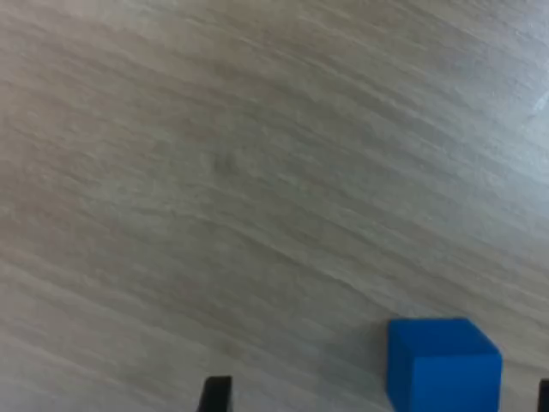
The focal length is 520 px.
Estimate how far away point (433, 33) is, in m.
0.152
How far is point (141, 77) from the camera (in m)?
0.150
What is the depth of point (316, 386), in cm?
17.1
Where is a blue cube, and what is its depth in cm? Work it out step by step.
Pixel: (444, 365)
Opposite edges: (388, 365), (502, 365)
Size in the image = 502 - 388 = 114 px
True size ~ 3.4 cm
Depth = focal length * true size / size in the image = 520 * 3.4 / 114 = 15.5 cm
